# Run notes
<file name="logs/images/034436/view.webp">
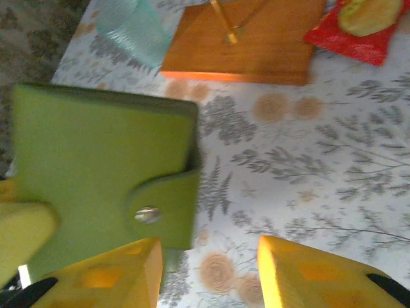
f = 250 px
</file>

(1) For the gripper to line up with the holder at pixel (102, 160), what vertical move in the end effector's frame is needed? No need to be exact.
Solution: 2 centimeters up
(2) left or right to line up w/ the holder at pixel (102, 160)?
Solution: left
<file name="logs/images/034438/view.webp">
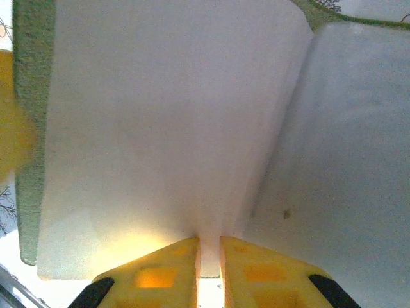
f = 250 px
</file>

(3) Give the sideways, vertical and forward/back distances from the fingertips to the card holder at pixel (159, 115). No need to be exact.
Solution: 2 centimeters left, 5 centimeters up, 2 centimeters forward
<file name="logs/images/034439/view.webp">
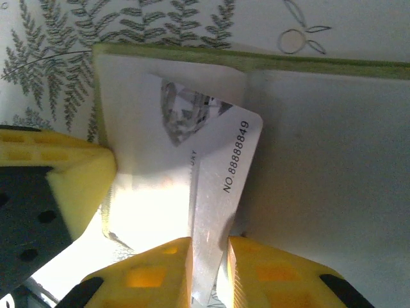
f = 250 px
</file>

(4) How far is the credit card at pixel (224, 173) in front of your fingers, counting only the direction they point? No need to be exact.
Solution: 1 centimeter
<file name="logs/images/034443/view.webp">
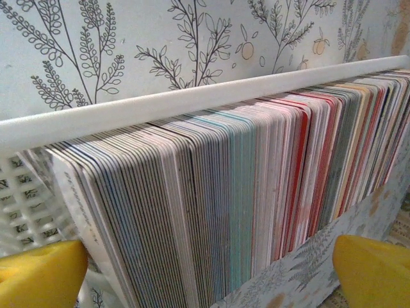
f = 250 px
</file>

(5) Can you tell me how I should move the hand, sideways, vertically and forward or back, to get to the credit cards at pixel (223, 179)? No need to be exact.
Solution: 0 centimeters right, 3 centimeters up, 0 centimeters forward
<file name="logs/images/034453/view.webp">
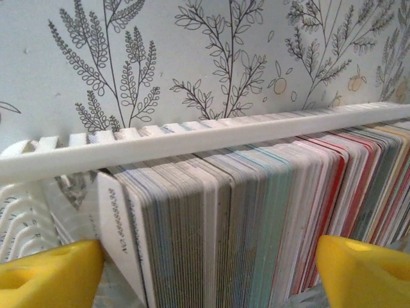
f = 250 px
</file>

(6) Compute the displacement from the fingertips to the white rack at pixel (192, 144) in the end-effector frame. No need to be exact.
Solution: 1 centimeter left, 4 centimeters up, 1 centimeter forward
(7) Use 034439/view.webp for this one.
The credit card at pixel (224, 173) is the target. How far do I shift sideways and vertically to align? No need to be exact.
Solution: 1 centimeter right, 3 centimeters up
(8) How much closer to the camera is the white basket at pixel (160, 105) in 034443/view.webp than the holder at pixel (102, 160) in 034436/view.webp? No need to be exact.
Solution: 3 centimeters
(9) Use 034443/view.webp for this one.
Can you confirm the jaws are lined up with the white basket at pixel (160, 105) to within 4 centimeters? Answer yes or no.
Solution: no
